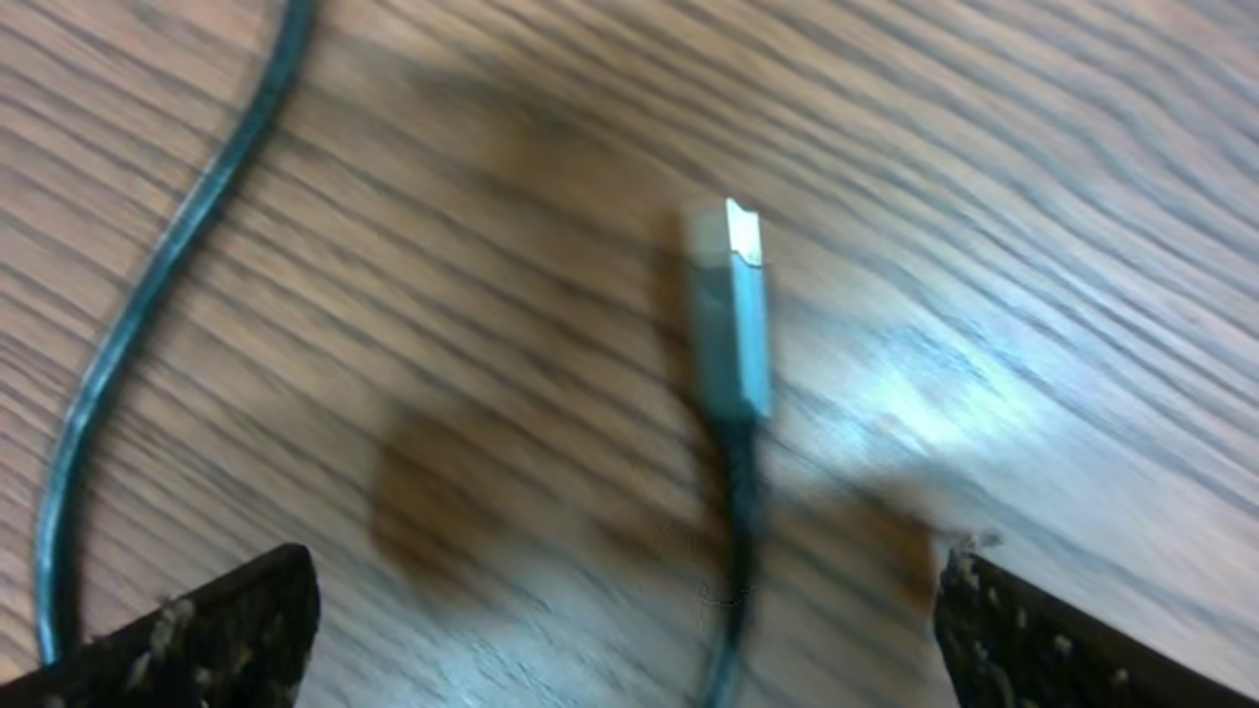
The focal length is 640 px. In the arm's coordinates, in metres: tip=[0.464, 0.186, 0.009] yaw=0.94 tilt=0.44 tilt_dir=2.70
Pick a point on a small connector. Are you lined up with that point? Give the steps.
Small connector: pixel (722, 227)
Spot straight below the gripper: (631, 557)
Gap right in the image ≈ 0.014 m
Gap up in the image ≈ 0.054 m
Image right, in the arm's axes = (cos(yaw), sin(yaw)) = (cos(0.94), sin(0.94)) = (0.590, 0.808)
Image up, in the arm's axes = (-sin(yaw), cos(yaw)) = (-0.808, 0.590)
Move = gap right × image right + gap up × image up = 0.014 × (0.590, 0.808) + 0.054 × (-0.808, 0.590) = (-0.035, 0.043) m
New position = tip + move = (0.464, 0.186) + (-0.035, 0.043) = (0.429, 0.229) m
Length of the move = √((-0.035)² + 0.043²) = 0.055 m
Lined up (within 0.02 m)? 0.055 ≥ 0.02, so no
